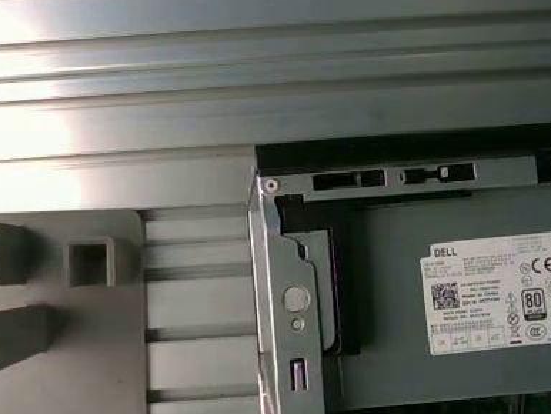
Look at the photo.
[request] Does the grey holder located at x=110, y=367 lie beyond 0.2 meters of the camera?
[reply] Yes
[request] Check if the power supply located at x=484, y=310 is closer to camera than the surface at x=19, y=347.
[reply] Yes
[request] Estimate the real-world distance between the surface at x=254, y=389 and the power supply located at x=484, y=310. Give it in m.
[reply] 0.190 meters
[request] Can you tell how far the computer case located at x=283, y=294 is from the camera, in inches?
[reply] 7.9 inches
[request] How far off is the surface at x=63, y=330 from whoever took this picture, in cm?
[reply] 35.6 centimeters
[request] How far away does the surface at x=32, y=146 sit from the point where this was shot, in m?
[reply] 0.371 meters
